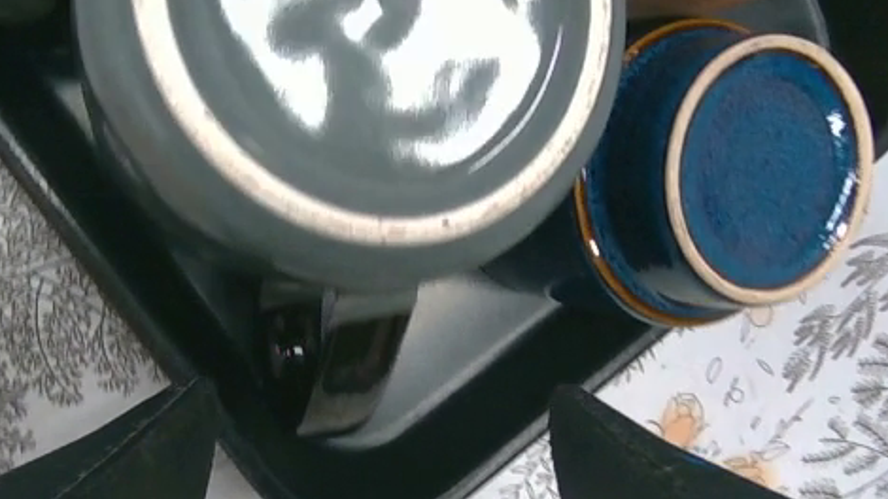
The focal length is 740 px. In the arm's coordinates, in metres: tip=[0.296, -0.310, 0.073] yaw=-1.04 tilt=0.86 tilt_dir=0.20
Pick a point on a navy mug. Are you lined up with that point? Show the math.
Navy mug: at (745, 161)
Going straight down, the gripper lands at: (380, 398)
Offset right in the image ≈ 0.060 m
Offset up in the image ≈ 0.047 m
Image right, in the arm's axes = (cos(yaw), sin(yaw)) = (cos(-1.04), sin(-1.04)) = (0.506, -0.862)
Image up, in the arm's axes = (-sin(yaw), cos(yaw)) = (0.862, 0.506)
Move = offset right × image right + offset up × image up = 0.060 × (0.506, -0.862) + 0.047 × (0.862, 0.506) = (0.071, -0.028) m
Target = tip + move = (0.296, -0.310) + (0.071, -0.028) = (0.367, -0.338) m
Length of the move = √(0.071² + (-0.028)²) = 0.076 m
Lined up (within 0.02 m)? 0.076 ≥ 0.02, so no
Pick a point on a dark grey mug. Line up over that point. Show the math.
Dark grey mug: at (365, 38)
Going straight down, the gripper lands at: (380, 398)
Offset right in the image ≈ -0.018 m
Offset up in the image ≈ 0.059 m
Image right, in the arm's axes = (cos(yaw), sin(yaw)) = (cos(-1.04), sin(-1.04)) = (0.506, -0.862)
Image up, in the arm's axes = (-sin(yaw), cos(yaw)) = (0.862, 0.506)
Move = offset right × image right + offset up × image up = -0.018 × (0.506, -0.862) + 0.059 × (0.862, 0.506) = (0.042, 0.045) m
Target = tip + move = (0.296, -0.310) + (0.042, 0.045) = (0.338, -0.265) m
Length of the move = √(0.042² + 0.045²) = 0.062 m
Lined up to begin with (within 0.02 m)? 0.062 ≥ 0.02, so no
